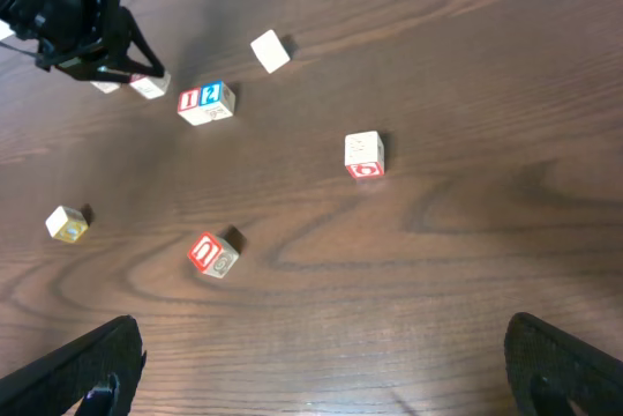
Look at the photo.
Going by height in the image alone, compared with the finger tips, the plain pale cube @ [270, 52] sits higher.
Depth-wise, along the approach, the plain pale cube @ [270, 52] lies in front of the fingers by 39 centimeters.
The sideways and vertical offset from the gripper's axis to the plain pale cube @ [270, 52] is 6 centimeters to the left and 5 centimeters up.
